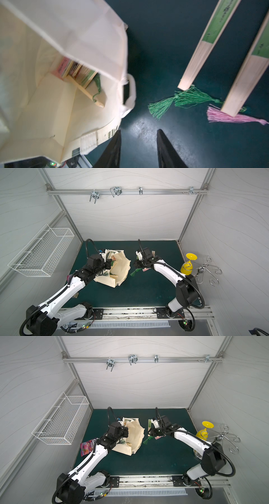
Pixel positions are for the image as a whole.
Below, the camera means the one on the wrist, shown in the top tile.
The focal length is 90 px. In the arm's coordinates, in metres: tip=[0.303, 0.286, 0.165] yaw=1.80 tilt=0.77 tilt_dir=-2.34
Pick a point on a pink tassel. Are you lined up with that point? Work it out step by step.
Pink tassel: pixel (232, 117)
Spot straight below the gripper: (165, 115)
Error right in the image ≈ 0.121 m
Error up in the image ≈ 0.004 m
Image right, in the arm's axes = (cos(yaw), sin(yaw)) = (cos(1.80), sin(1.80)) = (-0.227, 0.974)
Image up, in the arm's axes = (-sin(yaw), cos(yaw)) = (-0.974, -0.227)
Move = error right * image right + error up * image up = 0.121 * (-0.227, 0.974) + 0.004 * (-0.974, -0.227) = (-0.031, 0.117) m
Target = tip + move = (0.303, 0.286) + (-0.031, 0.117) = (0.272, 0.403) m
Length of the move = sqrt((-0.031)^2 + 0.117^2) = 0.121 m
Lined up (within 0.02 m)? 0.121 >= 0.02, so no
